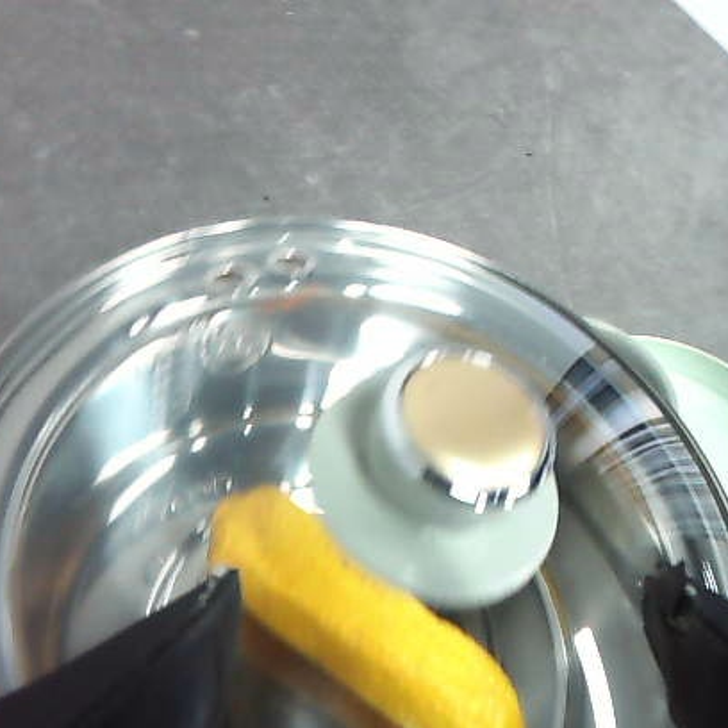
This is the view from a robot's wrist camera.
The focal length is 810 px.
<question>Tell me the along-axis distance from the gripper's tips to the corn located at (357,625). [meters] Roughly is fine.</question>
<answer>Still 0.12 m.</answer>
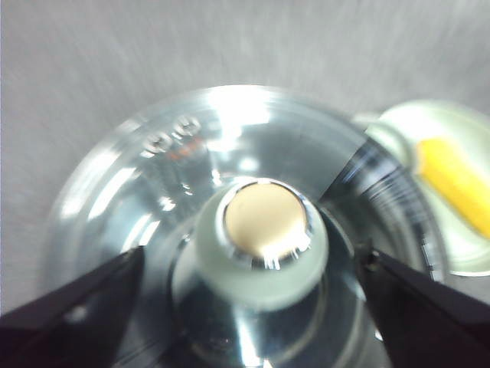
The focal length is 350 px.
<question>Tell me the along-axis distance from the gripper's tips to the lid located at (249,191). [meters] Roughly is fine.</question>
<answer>Still 0.04 m.</answer>
